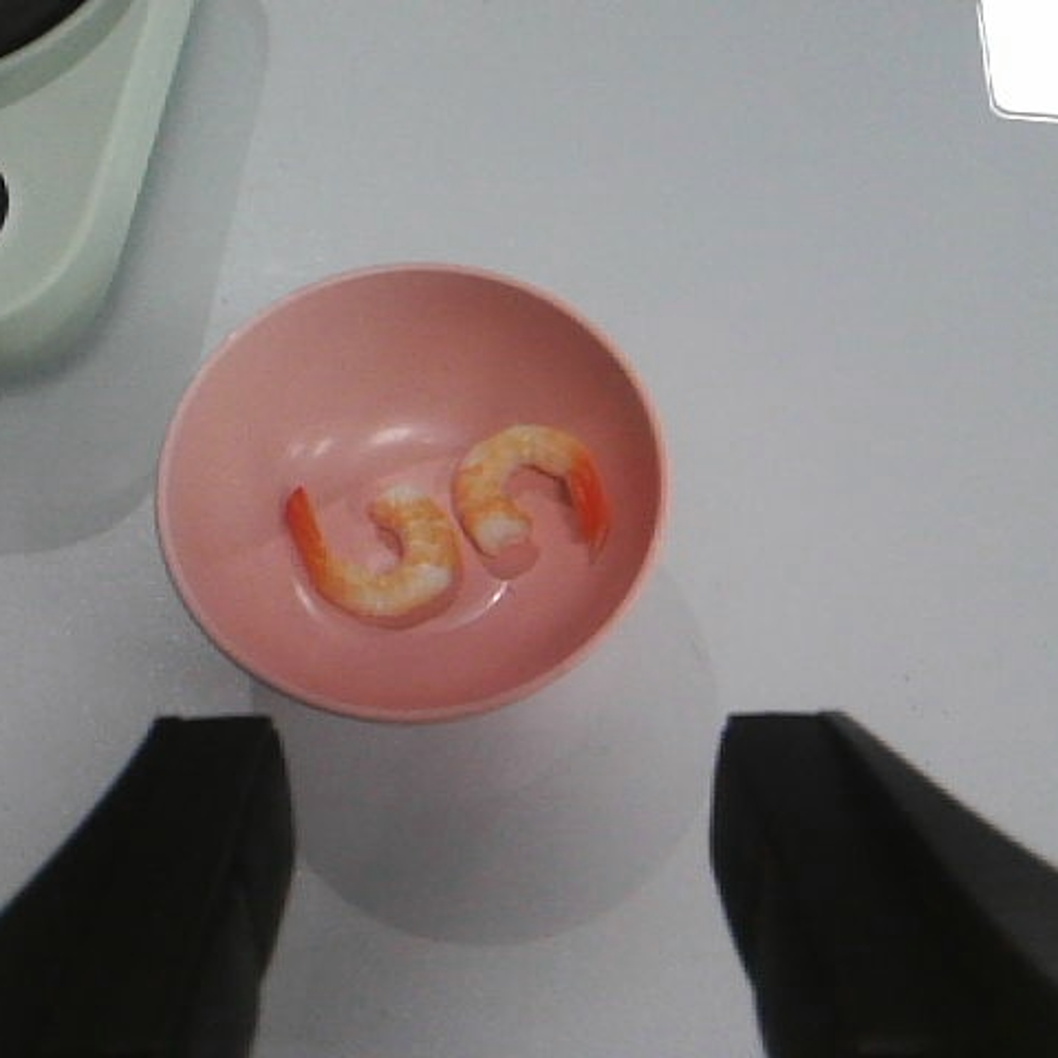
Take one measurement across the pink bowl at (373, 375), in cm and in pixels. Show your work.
True size ≈ 13.1 cm
Opposite edges: (159, 493), (664, 493)
Apparent size = 664 - 159 = 505 px
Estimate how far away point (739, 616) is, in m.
0.33
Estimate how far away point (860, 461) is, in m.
0.35
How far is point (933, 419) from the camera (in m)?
0.36
